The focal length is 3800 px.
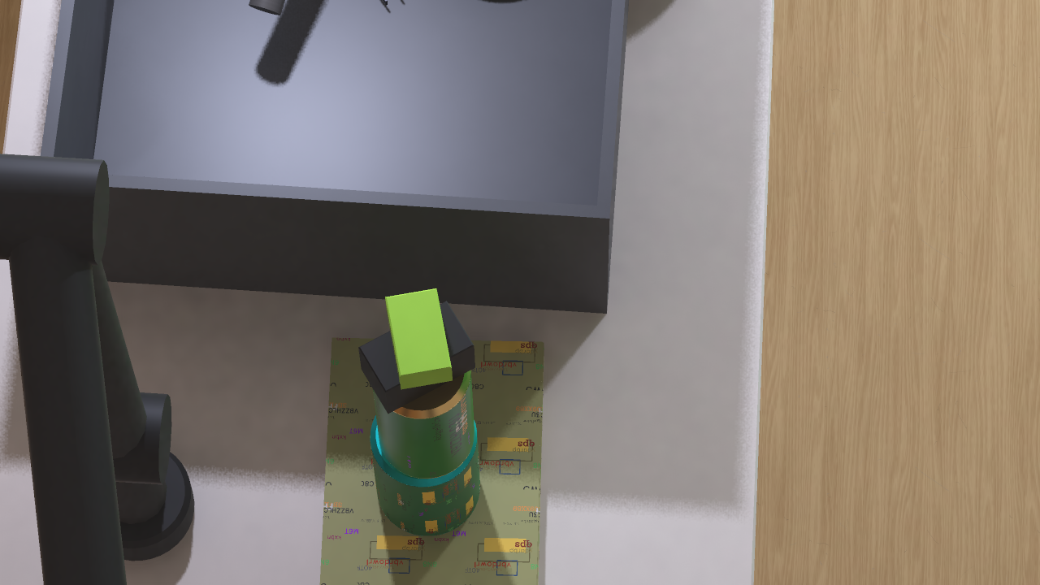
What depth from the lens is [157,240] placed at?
2.72m

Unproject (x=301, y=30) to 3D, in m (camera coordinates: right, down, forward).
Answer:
(-0.166, -0.199, 2.877)

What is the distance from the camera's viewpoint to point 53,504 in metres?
2.19

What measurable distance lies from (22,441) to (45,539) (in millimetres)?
562

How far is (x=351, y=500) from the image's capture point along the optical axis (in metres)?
2.72

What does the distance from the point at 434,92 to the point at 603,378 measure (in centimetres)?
26.3

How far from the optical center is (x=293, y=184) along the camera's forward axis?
2827 millimetres

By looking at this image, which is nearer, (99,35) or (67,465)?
(67,465)

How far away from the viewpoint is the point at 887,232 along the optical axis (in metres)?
3.69

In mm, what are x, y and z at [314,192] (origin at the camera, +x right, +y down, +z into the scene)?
(-143, -70, 2640)

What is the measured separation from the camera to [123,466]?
2.57 m

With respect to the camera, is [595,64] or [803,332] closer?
[595,64]

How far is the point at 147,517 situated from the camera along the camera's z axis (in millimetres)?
2686

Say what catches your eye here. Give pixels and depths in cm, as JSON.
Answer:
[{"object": "block", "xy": [418, 339], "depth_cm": 244.6}]

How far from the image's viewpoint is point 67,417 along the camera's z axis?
7.210ft

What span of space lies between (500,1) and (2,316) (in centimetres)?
44.7

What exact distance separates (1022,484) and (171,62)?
1090mm

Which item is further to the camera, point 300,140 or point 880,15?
point 880,15
